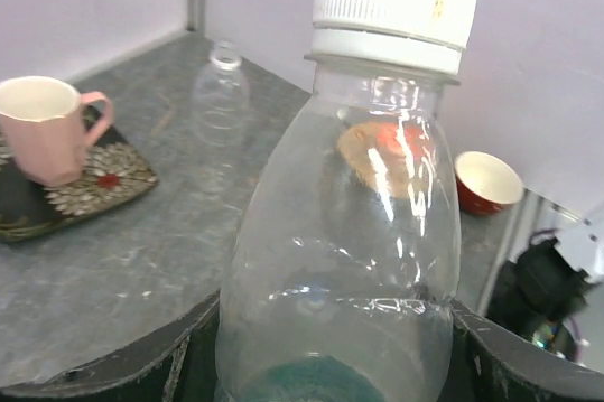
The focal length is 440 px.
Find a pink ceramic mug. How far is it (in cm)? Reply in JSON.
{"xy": [37, 108], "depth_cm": 49.8}
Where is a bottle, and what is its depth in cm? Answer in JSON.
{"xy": [334, 342], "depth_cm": 8.1}
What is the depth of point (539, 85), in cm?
69.2
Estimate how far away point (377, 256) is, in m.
0.081
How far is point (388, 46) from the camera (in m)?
0.077
